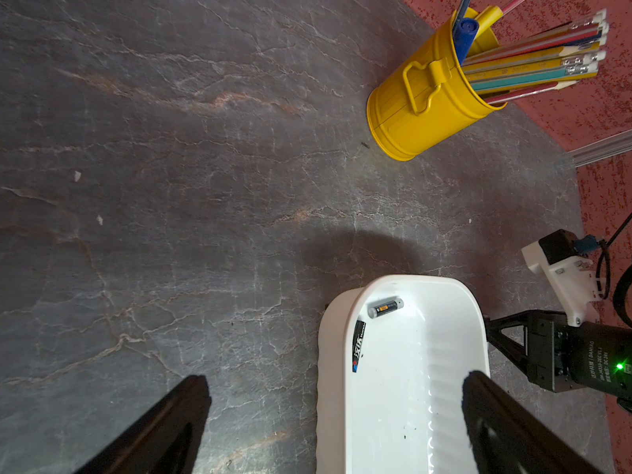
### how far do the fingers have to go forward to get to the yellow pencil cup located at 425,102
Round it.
about 21 cm

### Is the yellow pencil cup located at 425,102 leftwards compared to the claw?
no

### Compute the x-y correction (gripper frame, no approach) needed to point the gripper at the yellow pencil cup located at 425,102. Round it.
8 cm right; 8 cm up

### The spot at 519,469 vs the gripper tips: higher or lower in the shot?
lower

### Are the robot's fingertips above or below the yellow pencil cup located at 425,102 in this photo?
below

